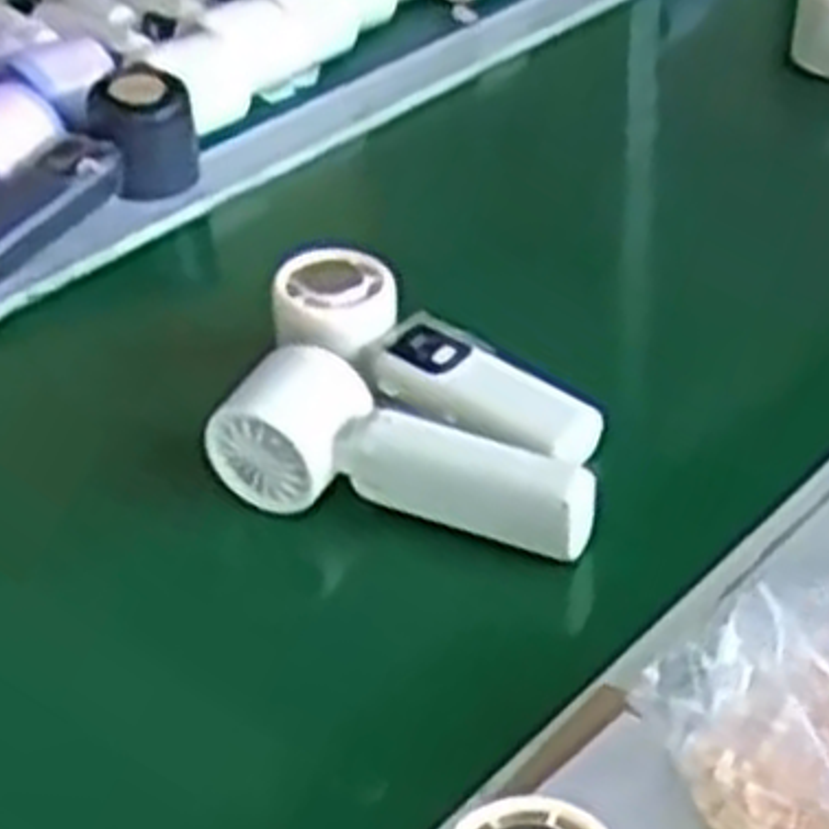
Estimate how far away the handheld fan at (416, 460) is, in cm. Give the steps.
Opposite edges: (222, 403), (578, 560)
Physical size ≈ 16.8 cm
Size in the image = sqrt((578 - 222)^2 + (560 - 403)^2) = 389 px
Focal length ≈ 1610 px
Depth = focal length * physical size / size in the image = 1610 * 16.8 / 389 = 69.5 cm
